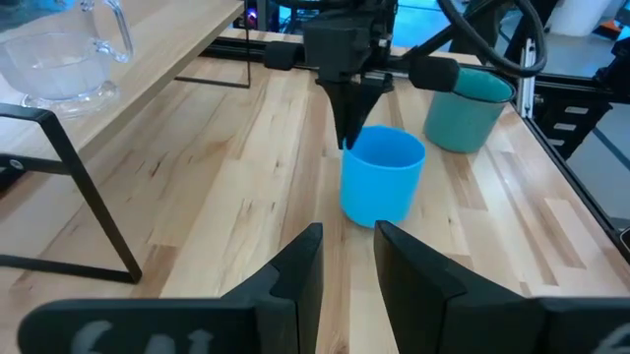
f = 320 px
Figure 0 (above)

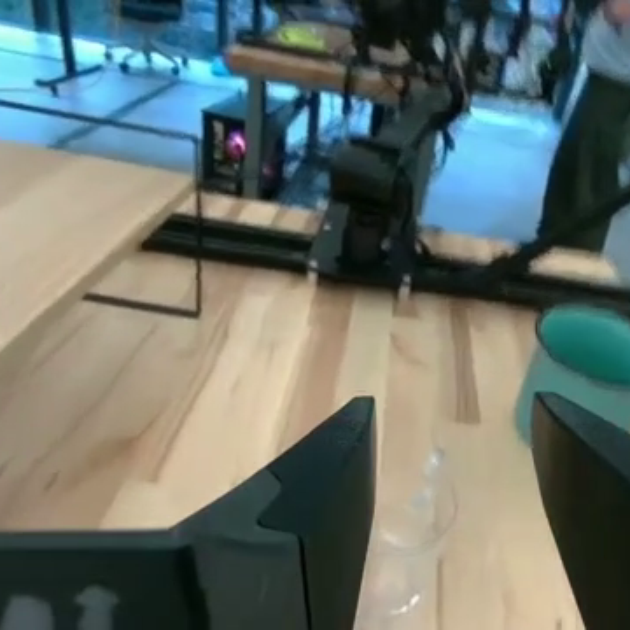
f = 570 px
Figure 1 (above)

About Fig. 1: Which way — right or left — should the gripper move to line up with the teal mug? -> right
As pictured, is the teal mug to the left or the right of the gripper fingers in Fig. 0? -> right
